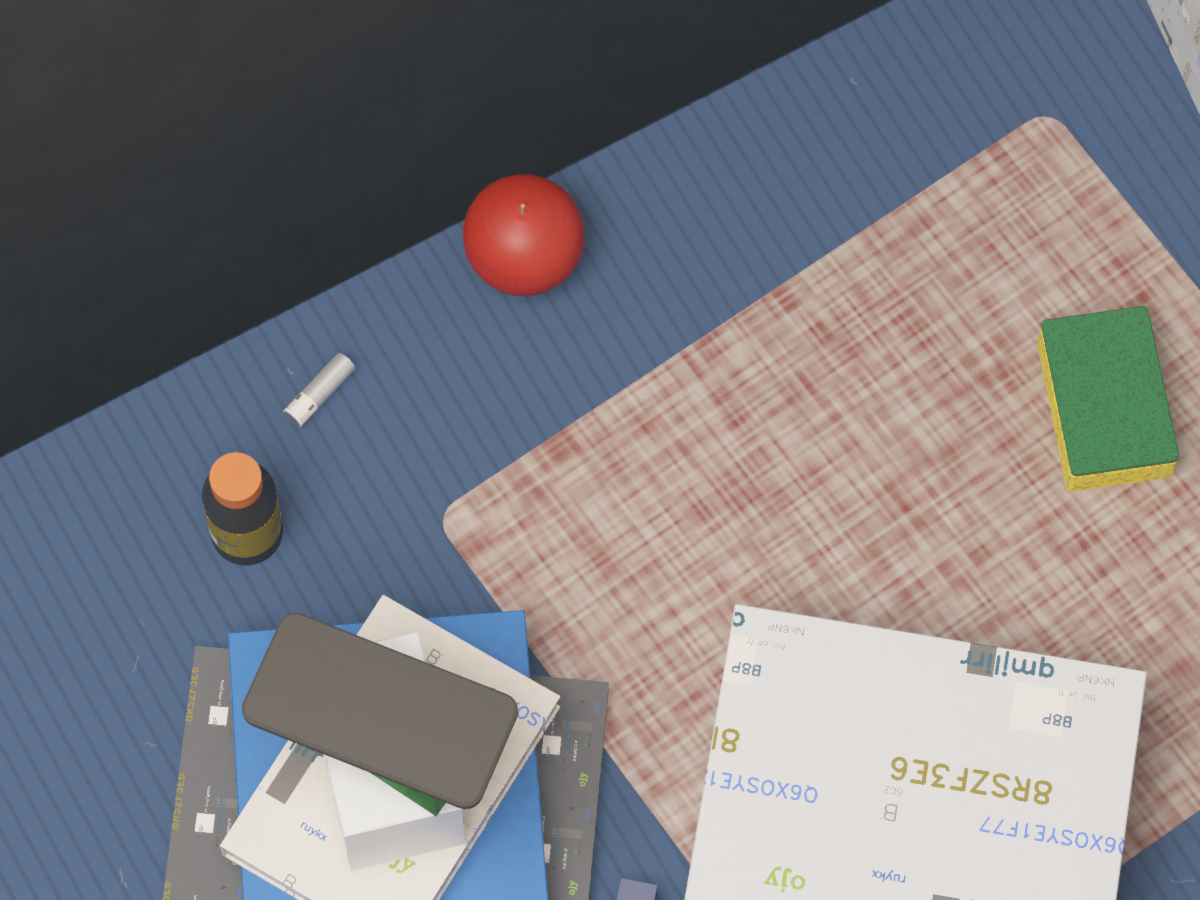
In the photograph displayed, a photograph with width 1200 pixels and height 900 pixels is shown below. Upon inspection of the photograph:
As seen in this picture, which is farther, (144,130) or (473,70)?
(473,70)

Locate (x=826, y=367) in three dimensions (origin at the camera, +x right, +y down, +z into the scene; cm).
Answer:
(13.8, -5.0, 268.7)

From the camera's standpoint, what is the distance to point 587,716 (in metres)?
2.596

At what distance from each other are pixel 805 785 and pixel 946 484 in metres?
0.246

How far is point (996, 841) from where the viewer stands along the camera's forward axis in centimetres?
249.7

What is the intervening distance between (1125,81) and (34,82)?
0.675 metres

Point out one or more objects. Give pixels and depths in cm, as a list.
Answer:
- sponge [1107,398]: 264.5 cm
- bottle [242,510]: 257.0 cm

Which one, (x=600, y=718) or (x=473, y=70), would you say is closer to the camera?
(x=600, y=718)

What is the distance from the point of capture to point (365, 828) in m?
2.442

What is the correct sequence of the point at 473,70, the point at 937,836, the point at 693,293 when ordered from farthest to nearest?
1. the point at 473,70
2. the point at 693,293
3. the point at 937,836

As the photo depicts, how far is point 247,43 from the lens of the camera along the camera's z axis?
2.769 m

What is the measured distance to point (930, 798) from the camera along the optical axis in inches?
98.66

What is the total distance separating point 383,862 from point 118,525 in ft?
0.947

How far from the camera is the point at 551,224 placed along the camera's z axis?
2.650 metres

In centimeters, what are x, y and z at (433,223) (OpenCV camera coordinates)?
(-12.0, -16.3, 317.7)

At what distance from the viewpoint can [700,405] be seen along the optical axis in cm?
267.8

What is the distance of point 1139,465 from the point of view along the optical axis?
8.633ft

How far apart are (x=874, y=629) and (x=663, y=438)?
0.682 ft
